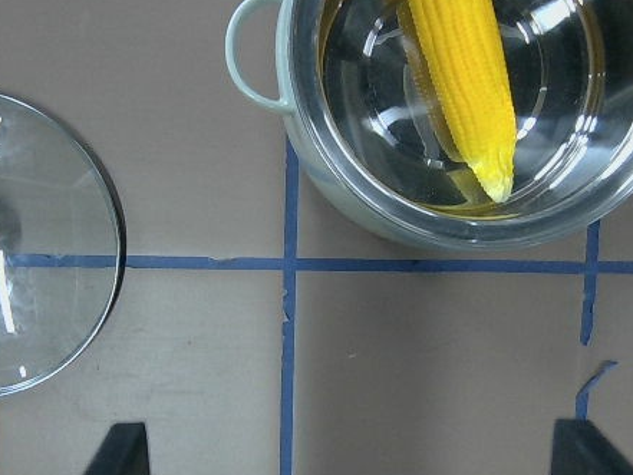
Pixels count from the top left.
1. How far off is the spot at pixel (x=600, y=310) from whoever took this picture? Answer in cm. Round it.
54 centimeters
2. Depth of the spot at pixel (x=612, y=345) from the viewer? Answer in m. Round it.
0.54 meters
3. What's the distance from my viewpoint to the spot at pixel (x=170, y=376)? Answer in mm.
511 millimeters
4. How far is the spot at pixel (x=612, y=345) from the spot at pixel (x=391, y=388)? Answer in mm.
181 millimeters
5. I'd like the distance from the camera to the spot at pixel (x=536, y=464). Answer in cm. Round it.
53 centimeters
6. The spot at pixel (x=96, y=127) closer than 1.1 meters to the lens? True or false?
True
